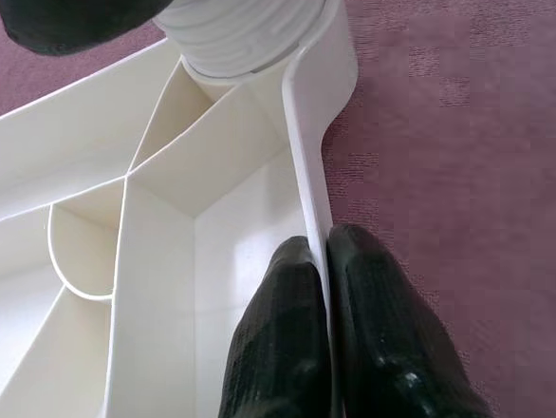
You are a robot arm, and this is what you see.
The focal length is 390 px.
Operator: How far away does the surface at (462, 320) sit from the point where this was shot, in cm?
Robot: The depth is 11.8 centimeters.
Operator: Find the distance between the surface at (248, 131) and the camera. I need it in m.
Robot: The camera is 0.155 meters from the surface at (248, 131).
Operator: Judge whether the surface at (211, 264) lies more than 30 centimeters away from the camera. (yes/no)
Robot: no
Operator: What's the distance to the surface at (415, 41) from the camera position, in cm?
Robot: About 17.6 centimeters.
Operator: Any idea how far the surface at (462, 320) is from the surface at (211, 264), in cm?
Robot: They're about 9.6 centimeters apart.
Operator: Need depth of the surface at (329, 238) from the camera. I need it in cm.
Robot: Roughly 8.7 centimeters from the viewpoint.
